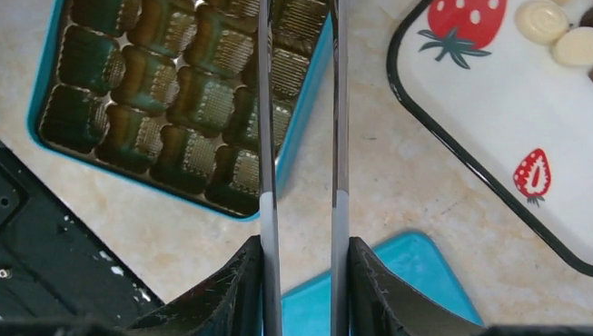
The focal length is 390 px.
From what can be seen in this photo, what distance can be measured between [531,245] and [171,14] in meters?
0.340

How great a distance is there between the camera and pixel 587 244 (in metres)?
0.299

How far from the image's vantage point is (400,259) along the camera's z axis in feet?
1.033

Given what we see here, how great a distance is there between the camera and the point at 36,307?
356 millimetres

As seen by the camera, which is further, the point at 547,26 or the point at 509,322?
the point at 509,322

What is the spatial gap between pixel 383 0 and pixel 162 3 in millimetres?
169

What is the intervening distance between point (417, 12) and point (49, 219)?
35.2 centimetres

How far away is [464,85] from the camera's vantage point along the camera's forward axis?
0.994ft

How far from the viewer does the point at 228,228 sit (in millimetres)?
338

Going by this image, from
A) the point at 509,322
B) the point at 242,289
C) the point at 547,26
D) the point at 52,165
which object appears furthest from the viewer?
the point at 52,165

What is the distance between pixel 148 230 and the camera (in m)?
0.346

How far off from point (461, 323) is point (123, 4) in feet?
1.036

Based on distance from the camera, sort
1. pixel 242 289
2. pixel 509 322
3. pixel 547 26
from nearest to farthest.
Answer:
pixel 242 289, pixel 547 26, pixel 509 322

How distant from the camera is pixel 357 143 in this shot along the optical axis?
31.9 cm

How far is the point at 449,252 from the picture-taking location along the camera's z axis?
317mm

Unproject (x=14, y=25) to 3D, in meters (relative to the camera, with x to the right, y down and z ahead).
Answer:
(-0.234, -0.118, 0.344)

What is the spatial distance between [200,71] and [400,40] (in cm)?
15.3

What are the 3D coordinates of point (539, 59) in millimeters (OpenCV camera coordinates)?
(188, -84, 295)

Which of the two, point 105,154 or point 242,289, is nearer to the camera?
point 242,289

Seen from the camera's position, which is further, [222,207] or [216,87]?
[216,87]

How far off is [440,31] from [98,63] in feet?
0.850

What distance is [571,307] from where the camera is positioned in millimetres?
308

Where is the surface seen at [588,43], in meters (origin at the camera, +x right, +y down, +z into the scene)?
(0.213, -0.091, 0.277)
